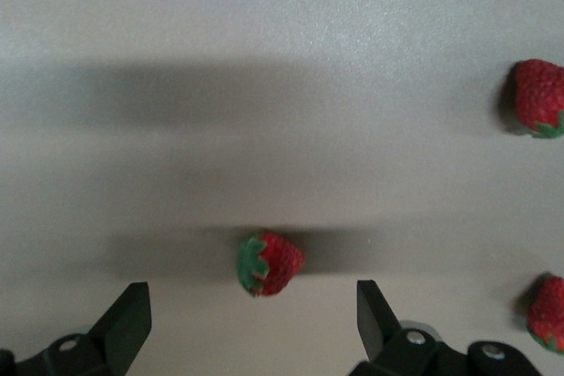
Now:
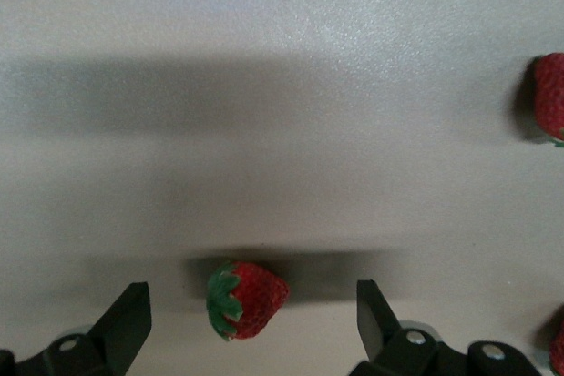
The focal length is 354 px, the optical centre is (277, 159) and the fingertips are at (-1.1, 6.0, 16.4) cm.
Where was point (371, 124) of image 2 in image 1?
[377, 116]
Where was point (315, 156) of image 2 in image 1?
[330, 143]
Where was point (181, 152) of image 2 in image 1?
[198, 144]
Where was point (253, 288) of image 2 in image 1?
[278, 252]
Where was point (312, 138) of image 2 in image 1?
[327, 128]
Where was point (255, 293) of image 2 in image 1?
[279, 256]
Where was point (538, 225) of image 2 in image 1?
[519, 205]
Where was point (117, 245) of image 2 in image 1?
[140, 225]
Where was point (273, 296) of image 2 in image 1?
[293, 260]
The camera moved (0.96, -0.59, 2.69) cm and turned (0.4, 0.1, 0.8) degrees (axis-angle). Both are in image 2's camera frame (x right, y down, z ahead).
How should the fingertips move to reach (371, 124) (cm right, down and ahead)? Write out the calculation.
In image 1: (377, 116)
Lens distortion: small
With the camera's turn undone = (377, 116) rotated by (-0.4, -0.1, -0.8) degrees = (376, 117)
Disparity in y = 117 - 124 = -7 px, too small to triangulate
Estimated depth ≈ 14.4 cm
Right of the camera = (x - centre x) × depth / focal length = (371 - 277) × 14.4 / 354 = 3.8 cm
Down from the camera = (y - centre y) × depth / focal length = (124 - 159) × 14.4 / 354 = -1.4 cm
From the fingertips = (right, down, depth) - fingertips = (3.8, -1.4, 14.4) - (-1.1, 6.0, 16.4) = (4.9, -7.4, -2.0) cm
Between the fingers? no
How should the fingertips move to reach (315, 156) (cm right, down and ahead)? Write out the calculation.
In image 1: (330, 143)
Lens distortion: small
With the camera's turn undone = (330, 143) rotated by (-0.4, -0.1, -0.8) degrees = (329, 145)
Disparity in x = 329 - 315 = 14 px
Pixels from centre = 329 - 277 = 52 px
Depth = (focal length × move right - pixels from centre × move ahead) / disparity = (354 × 0.96 - 52 × 2.69) / 14 = (339.84 - 139.88) / 14 = 199.96 / 14 = 14.3 cm
Right of the camera = (x - centre x) × depth / focal length = (315 - 277) × 14.3 / 354 = 1.5 cm
Down from the camera = (y - centre y) × depth / focal length = (156 - 159) × 14.3 / 354 = -0.1 cm
From the fingertips = (right, down, depth) - fingertips = (1.5, -0.1, 14.3) - (-1.1, 6.0, 16.4) = (2.6, -6.1, -2.1) cm
Between the fingers? no
